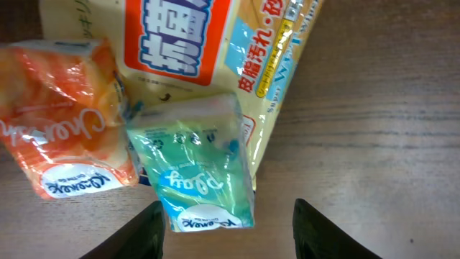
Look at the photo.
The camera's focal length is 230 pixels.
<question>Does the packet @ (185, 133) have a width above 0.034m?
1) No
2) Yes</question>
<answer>2)</answer>
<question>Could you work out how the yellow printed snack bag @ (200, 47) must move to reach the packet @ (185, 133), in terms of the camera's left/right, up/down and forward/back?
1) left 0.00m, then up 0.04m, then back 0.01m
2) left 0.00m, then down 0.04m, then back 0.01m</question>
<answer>2)</answer>
